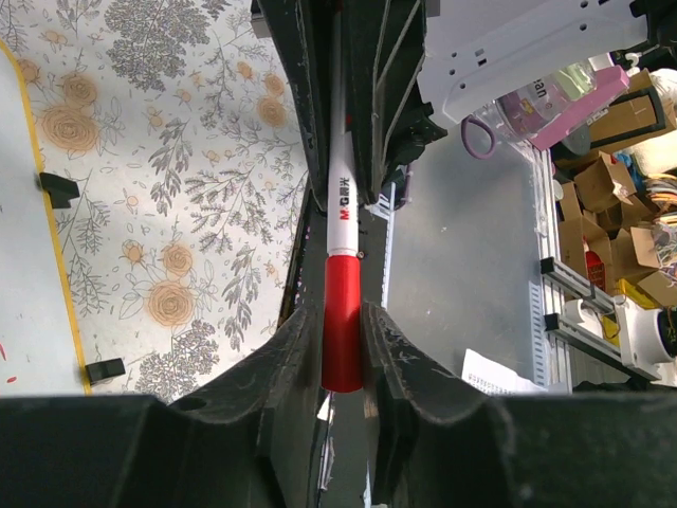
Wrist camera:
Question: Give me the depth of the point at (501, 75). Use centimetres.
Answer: approximately 42.3 centimetres

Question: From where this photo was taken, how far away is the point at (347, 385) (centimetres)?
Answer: approximately 13.1 centimetres

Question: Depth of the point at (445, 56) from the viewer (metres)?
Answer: approximately 0.452 metres

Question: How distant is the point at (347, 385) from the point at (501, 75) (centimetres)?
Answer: approximately 38.8 centimetres

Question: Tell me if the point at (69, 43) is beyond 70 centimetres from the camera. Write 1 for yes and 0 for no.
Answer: 0

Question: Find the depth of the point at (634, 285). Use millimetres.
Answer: approximately 2738 millimetres

